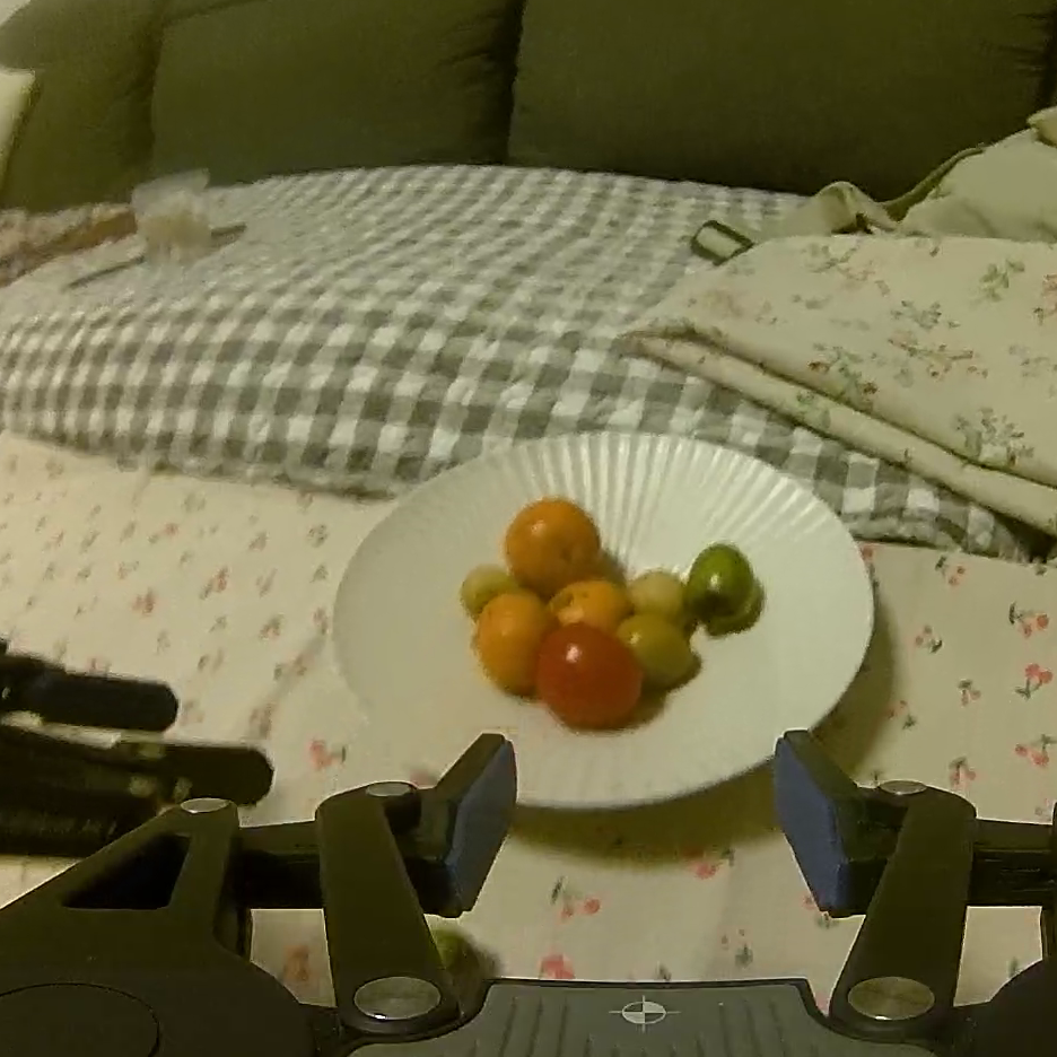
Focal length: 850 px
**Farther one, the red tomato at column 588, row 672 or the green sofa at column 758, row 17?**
The green sofa.

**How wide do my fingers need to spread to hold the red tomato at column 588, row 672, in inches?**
1.5 inches.

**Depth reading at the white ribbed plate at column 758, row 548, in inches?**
14.3 inches.

